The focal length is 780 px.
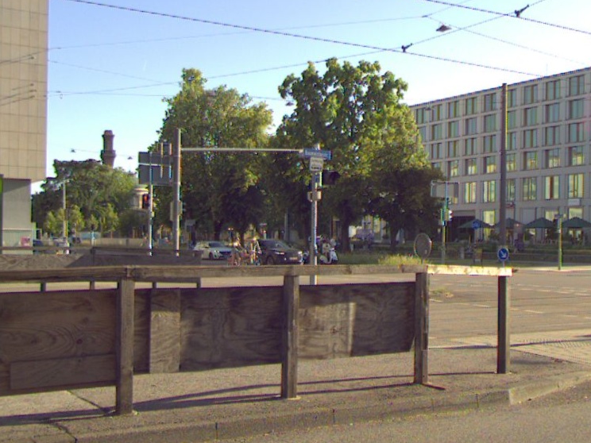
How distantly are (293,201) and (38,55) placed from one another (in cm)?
3566

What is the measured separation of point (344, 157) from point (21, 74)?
99.5ft

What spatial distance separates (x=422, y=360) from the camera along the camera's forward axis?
8.37m

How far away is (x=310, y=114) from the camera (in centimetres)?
6558

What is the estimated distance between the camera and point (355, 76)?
2637 inches

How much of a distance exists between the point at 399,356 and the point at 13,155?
109 ft

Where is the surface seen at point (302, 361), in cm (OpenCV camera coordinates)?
(7, 141, 814)

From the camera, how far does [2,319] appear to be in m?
5.34

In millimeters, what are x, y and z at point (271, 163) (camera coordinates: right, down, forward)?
(-2242, -5062, 70838)

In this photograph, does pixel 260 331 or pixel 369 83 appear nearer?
pixel 260 331

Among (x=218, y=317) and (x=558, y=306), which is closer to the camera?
(x=218, y=317)

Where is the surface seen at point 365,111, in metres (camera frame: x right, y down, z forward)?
(5.91, -9.05, 67.17)

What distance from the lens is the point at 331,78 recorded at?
225 ft

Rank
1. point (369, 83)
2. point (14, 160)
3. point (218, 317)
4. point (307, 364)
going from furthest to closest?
1. point (369, 83)
2. point (14, 160)
3. point (307, 364)
4. point (218, 317)

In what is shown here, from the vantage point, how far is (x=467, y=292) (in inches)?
768

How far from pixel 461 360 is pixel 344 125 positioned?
5878 cm

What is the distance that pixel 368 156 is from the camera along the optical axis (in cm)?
6025

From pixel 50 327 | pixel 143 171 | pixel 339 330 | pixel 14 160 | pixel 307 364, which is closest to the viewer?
pixel 50 327

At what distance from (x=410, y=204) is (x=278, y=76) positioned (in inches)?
635

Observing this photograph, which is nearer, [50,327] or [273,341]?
[50,327]

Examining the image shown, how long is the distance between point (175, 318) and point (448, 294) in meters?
13.8

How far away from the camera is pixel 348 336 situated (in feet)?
22.6

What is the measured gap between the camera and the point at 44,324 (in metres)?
5.48
